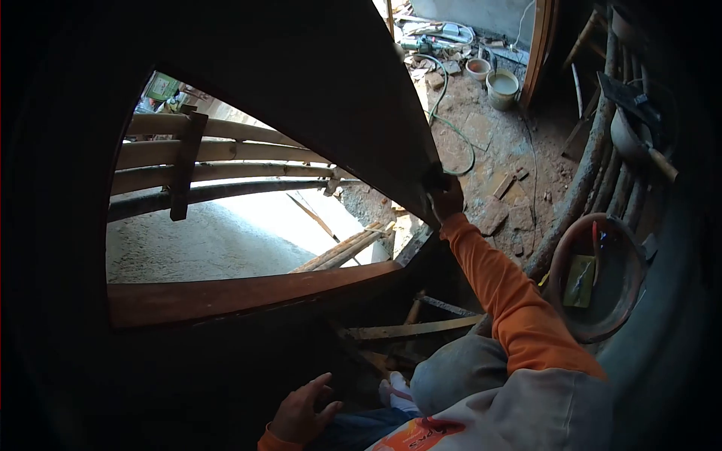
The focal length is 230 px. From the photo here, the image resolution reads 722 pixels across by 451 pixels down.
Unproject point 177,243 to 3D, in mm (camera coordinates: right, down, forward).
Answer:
(-880, 56, 819)

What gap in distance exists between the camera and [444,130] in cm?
203.1

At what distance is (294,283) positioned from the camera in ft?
1.992

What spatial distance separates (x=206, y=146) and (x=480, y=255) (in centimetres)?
63.8

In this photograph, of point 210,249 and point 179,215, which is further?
point 210,249

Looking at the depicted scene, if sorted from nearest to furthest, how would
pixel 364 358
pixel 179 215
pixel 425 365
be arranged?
1. pixel 425 365
2. pixel 179 215
3. pixel 364 358

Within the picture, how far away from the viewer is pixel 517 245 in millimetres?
1713

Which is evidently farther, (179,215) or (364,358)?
(364,358)

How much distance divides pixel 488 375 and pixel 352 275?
28.94 inches

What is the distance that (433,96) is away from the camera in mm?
2126

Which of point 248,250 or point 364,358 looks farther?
point 248,250

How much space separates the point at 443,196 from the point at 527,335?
33.0cm

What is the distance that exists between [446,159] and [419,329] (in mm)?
1715

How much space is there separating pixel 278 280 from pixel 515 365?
0.561 m

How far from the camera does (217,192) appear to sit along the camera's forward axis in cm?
57.6

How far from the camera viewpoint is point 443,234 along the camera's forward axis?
0.458 m

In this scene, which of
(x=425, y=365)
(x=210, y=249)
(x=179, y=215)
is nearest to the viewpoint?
(x=425, y=365)

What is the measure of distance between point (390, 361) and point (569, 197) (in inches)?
29.65

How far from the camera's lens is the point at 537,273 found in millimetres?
436

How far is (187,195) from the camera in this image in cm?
43.4

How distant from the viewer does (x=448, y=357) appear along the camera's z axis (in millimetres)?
231

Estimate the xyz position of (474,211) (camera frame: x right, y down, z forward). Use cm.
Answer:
(98.1, -17.9, 190.3)

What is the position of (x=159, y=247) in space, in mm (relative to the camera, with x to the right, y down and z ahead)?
(-907, 67, 718)
